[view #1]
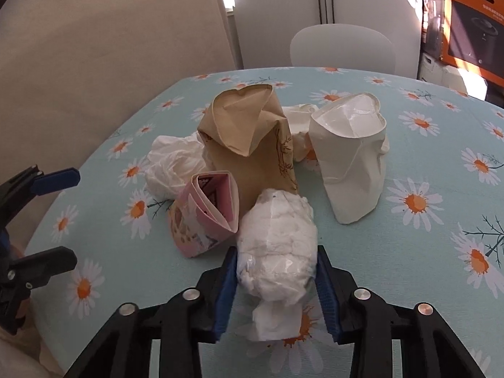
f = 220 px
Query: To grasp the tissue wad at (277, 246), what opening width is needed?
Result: 1.5 inches.
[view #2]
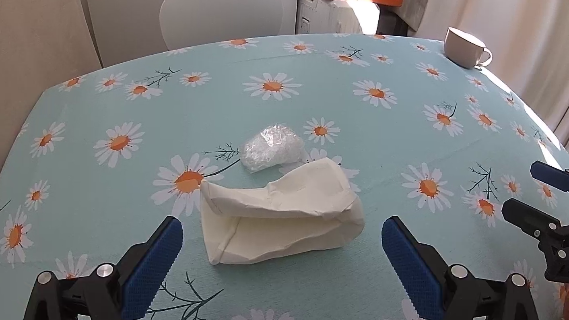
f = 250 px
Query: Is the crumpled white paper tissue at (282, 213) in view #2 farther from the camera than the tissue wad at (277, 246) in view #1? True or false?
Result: True.
